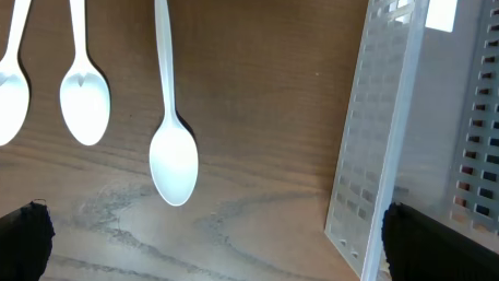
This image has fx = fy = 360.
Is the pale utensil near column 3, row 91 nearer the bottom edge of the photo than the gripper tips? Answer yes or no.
No.
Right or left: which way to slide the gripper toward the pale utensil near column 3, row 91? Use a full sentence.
To center on the pale utensil near column 3, row 91, the arm must translate left.
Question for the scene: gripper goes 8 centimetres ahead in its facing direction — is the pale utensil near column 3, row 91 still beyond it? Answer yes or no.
Yes
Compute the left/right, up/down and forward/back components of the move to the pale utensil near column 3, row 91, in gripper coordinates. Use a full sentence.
The TCP reaches the pale utensil near column 3, row 91 after a tool-frame translation of 15.9 centimetres to the left, 4.1 centimetres down and 17.1 centimetres forward.
